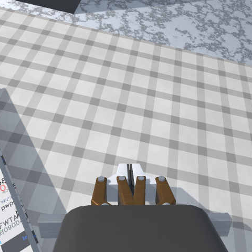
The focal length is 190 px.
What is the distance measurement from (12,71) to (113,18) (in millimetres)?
1447

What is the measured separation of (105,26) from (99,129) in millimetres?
1406

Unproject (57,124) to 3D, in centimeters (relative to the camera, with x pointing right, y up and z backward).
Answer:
(-7.0, 0.1, -19.2)

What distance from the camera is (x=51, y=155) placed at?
176mm

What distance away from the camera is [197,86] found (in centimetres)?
24.6

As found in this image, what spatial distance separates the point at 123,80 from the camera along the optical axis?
0.233 metres

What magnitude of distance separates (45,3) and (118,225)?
66.41 inches

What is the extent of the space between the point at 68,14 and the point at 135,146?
153.2 cm

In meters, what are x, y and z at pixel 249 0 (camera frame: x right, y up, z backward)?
(1.195, 1.216, -1.875)

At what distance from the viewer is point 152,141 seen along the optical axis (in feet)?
0.652

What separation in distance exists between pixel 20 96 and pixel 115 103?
10.4 cm

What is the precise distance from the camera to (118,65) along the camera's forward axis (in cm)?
24.4

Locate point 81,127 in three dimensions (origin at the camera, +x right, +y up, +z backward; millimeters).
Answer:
(-47, -1, -194)

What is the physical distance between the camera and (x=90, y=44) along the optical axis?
255 millimetres

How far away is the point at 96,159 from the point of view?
18.0 cm

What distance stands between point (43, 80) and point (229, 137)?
0.221 meters

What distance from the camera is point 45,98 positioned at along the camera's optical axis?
0.672 ft

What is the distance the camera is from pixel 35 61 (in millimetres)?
228
